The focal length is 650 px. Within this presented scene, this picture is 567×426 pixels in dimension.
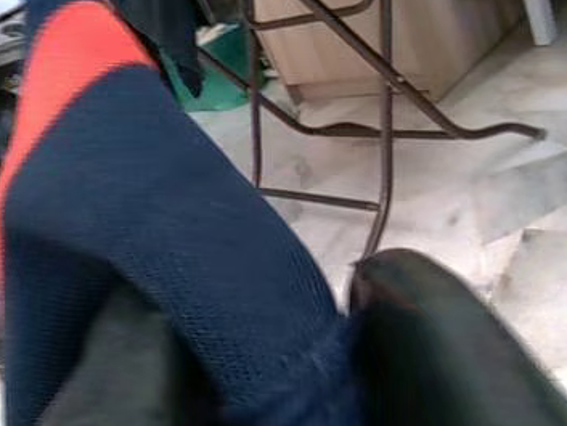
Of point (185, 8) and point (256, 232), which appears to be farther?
point (185, 8)

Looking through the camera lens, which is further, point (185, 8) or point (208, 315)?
point (185, 8)

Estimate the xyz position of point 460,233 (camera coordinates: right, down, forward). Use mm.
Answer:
(270, 34, 1030)

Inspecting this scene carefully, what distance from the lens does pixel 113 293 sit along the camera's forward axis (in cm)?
7.6

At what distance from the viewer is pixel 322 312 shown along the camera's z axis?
0.250 ft

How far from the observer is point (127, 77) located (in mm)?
90

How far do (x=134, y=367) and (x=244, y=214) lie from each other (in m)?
0.025

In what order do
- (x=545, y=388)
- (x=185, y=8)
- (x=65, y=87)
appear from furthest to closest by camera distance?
(x=185, y=8), (x=65, y=87), (x=545, y=388)

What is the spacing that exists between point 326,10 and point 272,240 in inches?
37.83

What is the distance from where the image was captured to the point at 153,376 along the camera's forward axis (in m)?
0.064

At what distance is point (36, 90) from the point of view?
0.299ft

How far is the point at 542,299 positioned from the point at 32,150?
39.23 inches

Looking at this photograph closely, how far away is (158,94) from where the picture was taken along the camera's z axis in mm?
91

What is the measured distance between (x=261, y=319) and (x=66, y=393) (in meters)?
0.023

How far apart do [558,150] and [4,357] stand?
3.567 ft

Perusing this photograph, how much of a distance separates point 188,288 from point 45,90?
0.040 meters

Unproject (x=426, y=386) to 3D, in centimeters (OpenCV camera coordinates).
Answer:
(1.5, 1.8, 6.8)

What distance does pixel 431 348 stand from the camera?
70mm

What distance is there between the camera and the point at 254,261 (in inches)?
2.95

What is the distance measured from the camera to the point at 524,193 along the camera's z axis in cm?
104.3

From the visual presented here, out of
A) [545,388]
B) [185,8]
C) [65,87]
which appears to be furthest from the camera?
[185,8]

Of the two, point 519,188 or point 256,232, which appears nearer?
point 256,232

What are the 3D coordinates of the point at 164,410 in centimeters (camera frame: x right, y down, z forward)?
(-1.2, 2.0, 6.2)
